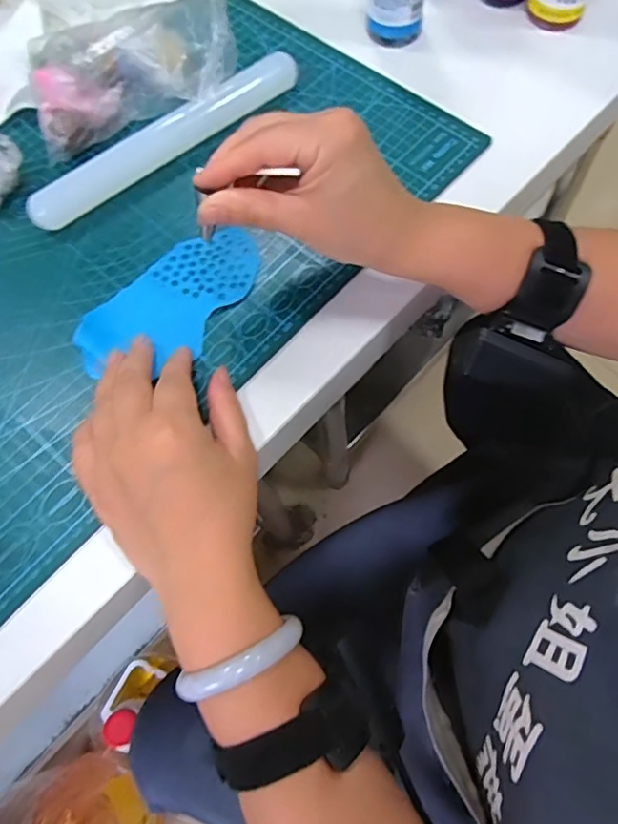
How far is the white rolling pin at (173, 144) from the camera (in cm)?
40.7
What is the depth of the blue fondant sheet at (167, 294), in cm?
35.9
